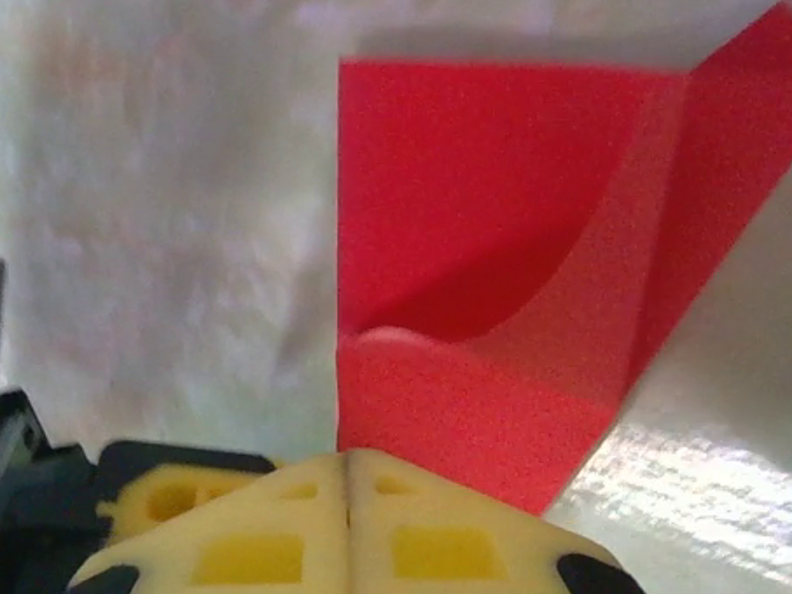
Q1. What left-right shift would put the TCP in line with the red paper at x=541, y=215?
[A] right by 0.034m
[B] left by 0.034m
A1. A

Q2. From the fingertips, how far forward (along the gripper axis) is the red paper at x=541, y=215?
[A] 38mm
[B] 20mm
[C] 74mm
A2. A

